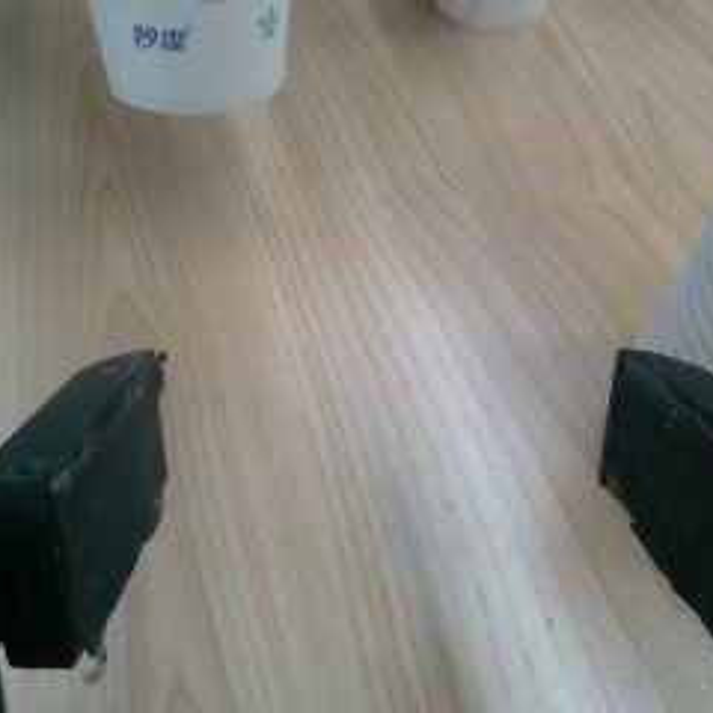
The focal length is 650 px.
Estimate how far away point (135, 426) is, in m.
0.09
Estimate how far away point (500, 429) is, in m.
0.19
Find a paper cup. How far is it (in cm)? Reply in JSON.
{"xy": [191, 51], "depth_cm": 18.3}
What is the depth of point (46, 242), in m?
0.24
